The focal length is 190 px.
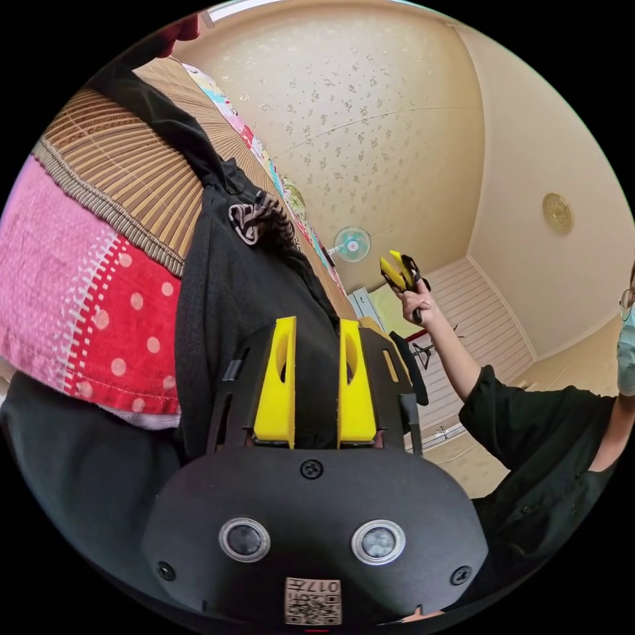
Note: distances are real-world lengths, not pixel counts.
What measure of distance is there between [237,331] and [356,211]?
2.30 m

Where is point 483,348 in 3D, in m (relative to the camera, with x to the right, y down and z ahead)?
(2.643, 0.401, 2.345)

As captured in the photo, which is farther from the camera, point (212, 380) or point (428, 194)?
point (428, 194)

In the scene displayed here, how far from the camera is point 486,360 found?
2258 millimetres

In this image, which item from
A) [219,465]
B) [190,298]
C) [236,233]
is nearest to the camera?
[219,465]

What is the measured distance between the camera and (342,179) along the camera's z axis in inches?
63.08

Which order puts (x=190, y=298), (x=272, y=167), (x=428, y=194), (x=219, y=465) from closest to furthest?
(x=219, y=465), (x=190, y=298), (x=272, y=167), (x=428, y=194)

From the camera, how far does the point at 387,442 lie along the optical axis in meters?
0.06

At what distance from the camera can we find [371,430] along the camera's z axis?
63 mm

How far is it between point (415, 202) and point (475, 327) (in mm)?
2206

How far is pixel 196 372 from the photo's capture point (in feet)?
0.33

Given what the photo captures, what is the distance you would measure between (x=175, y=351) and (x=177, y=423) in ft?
0.20

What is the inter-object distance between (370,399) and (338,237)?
2.12m

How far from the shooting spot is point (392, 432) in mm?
62

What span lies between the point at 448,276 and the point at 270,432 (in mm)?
3975

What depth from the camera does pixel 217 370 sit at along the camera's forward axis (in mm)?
122

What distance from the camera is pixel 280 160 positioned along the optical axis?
1302 millimetres

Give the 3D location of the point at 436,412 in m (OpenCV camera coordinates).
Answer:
(1.738, 1.314, 2.301)

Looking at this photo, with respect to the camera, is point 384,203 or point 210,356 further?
point 384,203

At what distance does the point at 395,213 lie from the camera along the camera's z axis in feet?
6.82

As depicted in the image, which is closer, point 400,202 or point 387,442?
point 387,442

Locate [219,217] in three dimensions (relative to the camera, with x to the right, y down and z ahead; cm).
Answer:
(-11.0, -11.6, 16.9)

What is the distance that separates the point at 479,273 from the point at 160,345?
427.7 cm
